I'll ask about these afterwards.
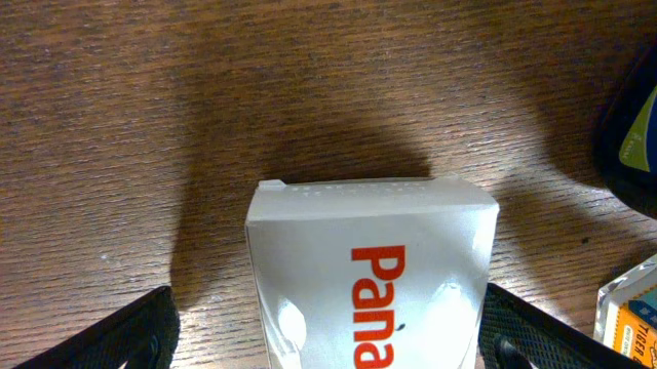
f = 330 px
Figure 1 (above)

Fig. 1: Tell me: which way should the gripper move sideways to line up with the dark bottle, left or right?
right
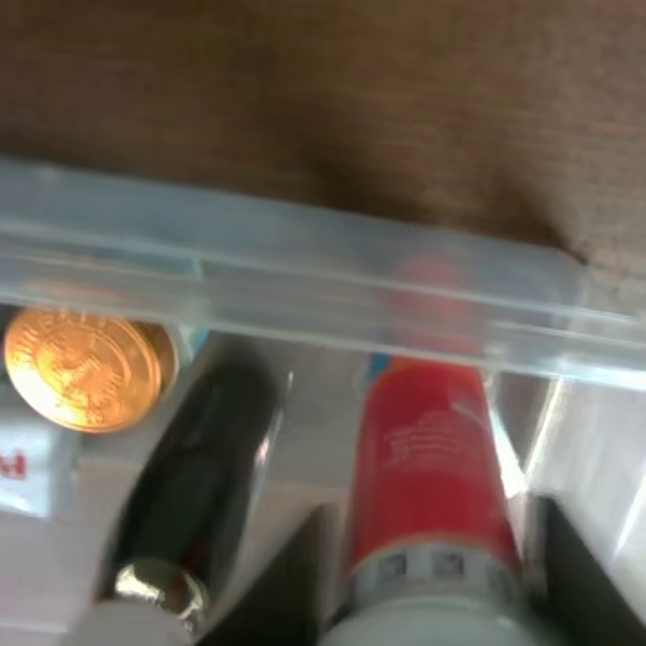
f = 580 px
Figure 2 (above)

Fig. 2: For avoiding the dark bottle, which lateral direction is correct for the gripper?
right
